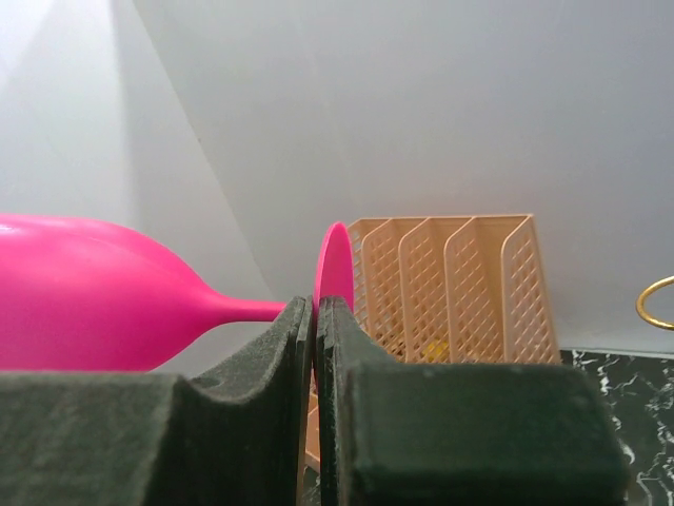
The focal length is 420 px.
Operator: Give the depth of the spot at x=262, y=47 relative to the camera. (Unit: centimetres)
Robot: 77.5 centimetres
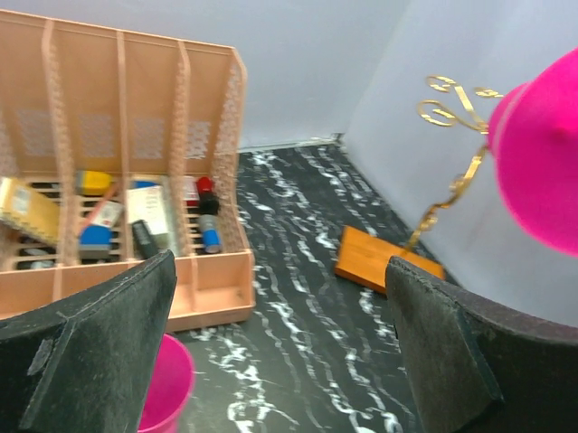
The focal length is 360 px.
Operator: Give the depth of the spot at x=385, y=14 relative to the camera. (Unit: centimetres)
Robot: 78.2 centimetres
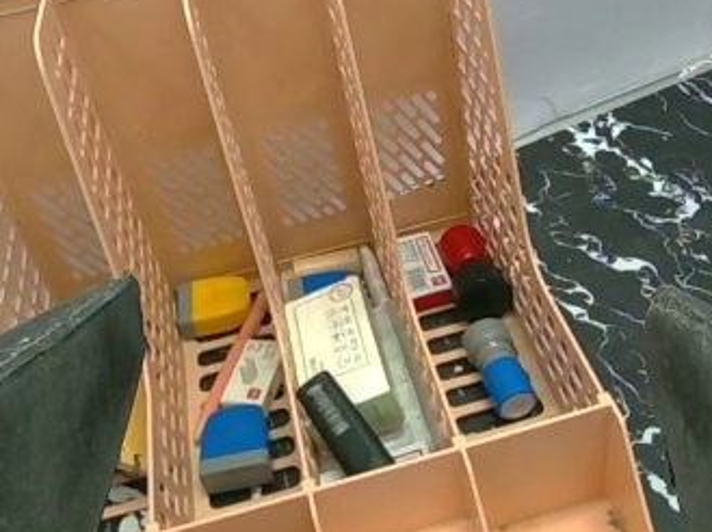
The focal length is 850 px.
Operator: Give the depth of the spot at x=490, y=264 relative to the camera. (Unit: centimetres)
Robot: 59.8 centimetres
